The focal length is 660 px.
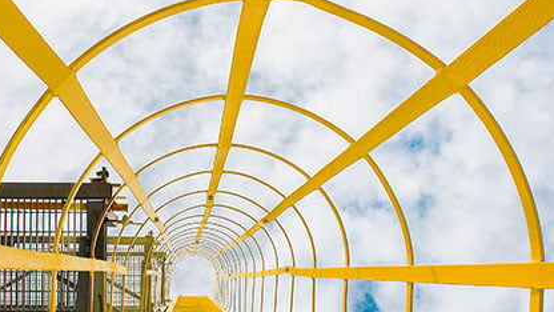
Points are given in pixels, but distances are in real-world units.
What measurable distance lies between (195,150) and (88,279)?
1.48 metres

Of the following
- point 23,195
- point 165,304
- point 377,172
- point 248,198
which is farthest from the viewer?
point 165,304

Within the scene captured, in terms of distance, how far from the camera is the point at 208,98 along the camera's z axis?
413cm

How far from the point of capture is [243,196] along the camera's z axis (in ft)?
29.9

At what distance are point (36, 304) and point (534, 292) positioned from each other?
5333 millimetres

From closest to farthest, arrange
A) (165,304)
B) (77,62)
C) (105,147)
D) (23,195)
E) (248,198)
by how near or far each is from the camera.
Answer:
(77,62)
(105,147)
(23,195)
(248,198)
(165,304)

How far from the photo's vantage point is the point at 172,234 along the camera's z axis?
14.0 m

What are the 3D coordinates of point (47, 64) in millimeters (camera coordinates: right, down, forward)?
(-752, -299, 2119)

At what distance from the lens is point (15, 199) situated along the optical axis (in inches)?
240

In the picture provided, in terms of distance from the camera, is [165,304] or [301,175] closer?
[301,175]

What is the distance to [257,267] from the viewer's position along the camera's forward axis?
13848 millimetres

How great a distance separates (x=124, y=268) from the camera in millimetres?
7623

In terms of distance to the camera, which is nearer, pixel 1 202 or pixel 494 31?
pixel 494 31

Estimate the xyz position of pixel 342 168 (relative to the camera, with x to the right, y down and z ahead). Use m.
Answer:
(0.41, 0.08, 4.19)

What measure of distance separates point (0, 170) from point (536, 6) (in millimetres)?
1679

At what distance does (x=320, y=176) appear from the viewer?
4.78m

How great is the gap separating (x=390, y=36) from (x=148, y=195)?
4.59 m

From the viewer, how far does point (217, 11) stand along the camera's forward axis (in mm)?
2905

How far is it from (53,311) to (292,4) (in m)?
2.10

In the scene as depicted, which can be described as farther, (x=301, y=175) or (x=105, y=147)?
(x=301, y=175)

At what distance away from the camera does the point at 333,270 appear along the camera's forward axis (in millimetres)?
5426

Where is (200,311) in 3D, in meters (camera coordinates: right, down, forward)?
(-1.80, 3.63, 15.38)

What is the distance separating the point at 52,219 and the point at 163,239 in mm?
6504
